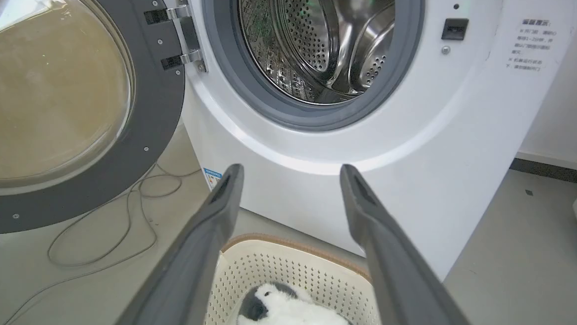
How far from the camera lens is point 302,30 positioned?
71.3 cm

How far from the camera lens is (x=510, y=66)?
0.234 metres

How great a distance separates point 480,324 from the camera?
1.448ft

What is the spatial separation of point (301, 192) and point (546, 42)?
0.409 metres

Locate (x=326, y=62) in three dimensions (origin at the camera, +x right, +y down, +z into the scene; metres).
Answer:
(0.116, -0.303, 0.728)

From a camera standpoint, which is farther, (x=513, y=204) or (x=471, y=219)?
(x=513, y=204)

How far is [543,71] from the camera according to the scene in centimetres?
22.3

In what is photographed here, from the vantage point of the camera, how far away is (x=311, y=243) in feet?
1.946

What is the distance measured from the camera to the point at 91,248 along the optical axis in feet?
2.182

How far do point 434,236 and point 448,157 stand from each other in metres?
0.161

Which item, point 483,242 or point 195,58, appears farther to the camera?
point 483,242

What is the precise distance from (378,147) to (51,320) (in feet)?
2.544

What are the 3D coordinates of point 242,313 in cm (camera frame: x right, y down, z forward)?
(-8.0, 26.0, 42.0)

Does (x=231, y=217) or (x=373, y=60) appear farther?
(x=373, y=60)

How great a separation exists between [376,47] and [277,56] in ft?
0.932

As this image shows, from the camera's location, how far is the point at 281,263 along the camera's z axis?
47.7cm

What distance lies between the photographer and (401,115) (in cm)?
33.7

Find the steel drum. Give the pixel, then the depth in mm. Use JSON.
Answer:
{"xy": [317, 40], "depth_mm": 706}
